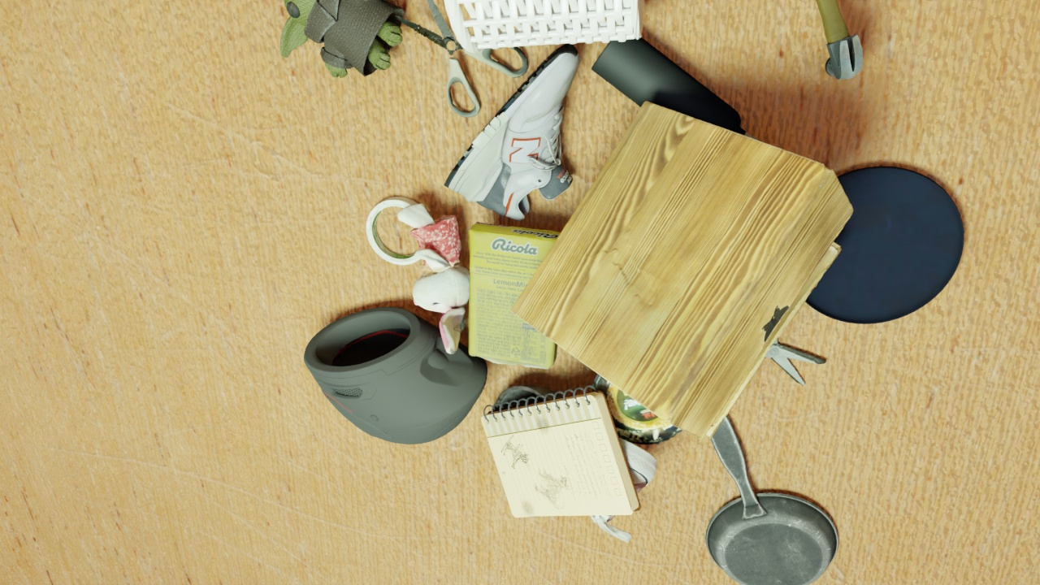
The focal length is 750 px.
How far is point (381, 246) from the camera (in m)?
1.02
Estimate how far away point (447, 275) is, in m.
0.94
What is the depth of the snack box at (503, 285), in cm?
95.2
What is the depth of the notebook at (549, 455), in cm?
99.5
